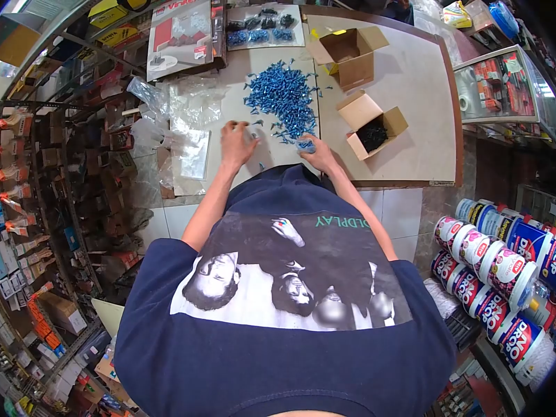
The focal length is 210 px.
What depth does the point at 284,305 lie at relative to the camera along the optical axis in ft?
0.608

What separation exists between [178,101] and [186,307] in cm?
61.2

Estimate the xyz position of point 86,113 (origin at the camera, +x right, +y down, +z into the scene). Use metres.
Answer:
(-1.423, -0.721, 0.992)

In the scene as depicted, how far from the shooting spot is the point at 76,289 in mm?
1089

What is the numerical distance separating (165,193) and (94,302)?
0.974 meters

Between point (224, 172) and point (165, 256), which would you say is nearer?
point (165, 256)

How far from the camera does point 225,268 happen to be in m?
0.222

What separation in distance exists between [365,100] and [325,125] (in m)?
0.150

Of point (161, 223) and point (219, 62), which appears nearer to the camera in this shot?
point (219, 62)

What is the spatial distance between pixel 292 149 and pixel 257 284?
0.488 meters

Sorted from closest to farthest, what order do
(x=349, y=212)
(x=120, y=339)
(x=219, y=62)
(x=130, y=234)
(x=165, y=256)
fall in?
(x=120, y=339), (x=165, y=256), (x=349, y=212), (x=219, y=62), (x=130, y=234)

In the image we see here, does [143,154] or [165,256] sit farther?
[143,154]

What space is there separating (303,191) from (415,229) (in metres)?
1.605

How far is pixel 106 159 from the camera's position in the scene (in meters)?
1.197

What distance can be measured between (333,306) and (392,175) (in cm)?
60.3

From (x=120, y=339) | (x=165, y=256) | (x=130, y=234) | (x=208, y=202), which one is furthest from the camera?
(x=130, y=234)

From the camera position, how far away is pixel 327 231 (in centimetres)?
29.7

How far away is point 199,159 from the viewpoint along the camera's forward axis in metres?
0.621

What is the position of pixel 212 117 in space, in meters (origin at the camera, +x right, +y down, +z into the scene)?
(-0.196, -0.277, 0.583)

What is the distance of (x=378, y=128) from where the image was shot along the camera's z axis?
0.563 metres

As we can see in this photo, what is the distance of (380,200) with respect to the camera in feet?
4.718

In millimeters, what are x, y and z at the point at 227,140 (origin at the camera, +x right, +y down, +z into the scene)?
(-128, -173, 516)

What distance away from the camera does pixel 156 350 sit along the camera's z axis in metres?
0.137
